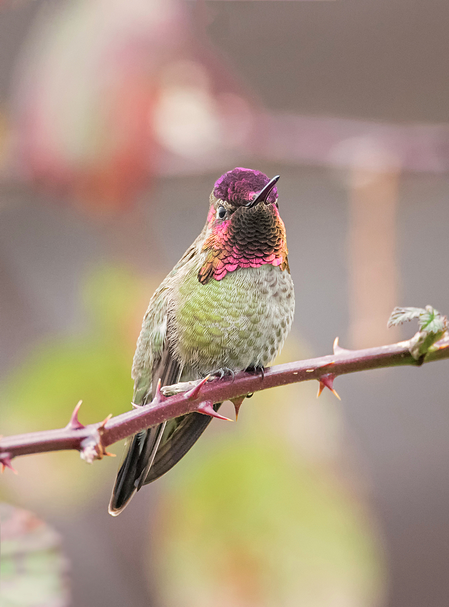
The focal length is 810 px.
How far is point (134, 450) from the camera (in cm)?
17.6
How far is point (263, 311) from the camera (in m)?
0.20
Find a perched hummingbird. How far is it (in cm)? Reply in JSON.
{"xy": [212, 316], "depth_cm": 19.3}
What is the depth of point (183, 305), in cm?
18.8
